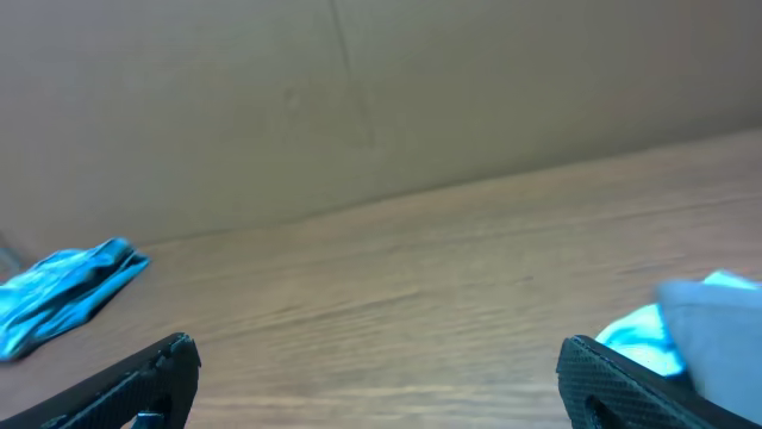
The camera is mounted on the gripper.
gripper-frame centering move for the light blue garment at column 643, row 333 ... Right by 191 mm, down by 122 mm
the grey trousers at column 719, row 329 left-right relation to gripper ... Right
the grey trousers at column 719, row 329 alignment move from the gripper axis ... Right by 210 mm, down by 92 mm
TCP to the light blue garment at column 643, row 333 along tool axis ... 145 mm
